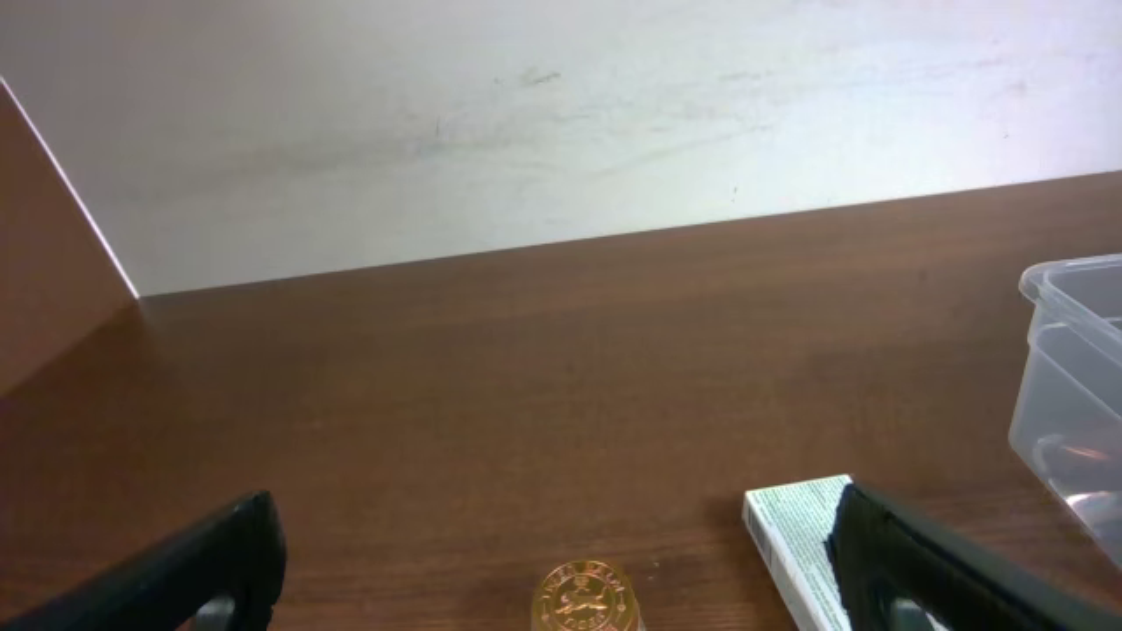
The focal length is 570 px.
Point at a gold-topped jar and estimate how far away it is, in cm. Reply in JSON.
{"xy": [586, 602], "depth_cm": 20.5}
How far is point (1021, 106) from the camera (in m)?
0.54
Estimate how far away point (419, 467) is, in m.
0.35
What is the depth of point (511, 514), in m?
0.31
